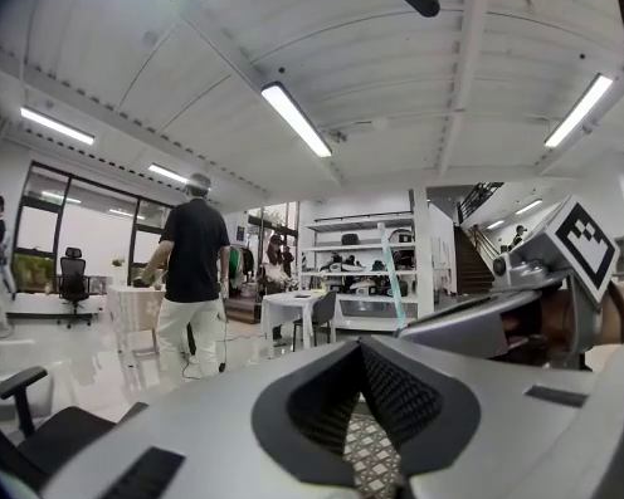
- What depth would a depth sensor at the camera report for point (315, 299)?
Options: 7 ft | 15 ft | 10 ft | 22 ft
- 7 ft
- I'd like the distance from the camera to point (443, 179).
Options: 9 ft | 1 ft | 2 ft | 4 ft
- 9 ft
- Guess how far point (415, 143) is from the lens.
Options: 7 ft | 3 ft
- 7 ft
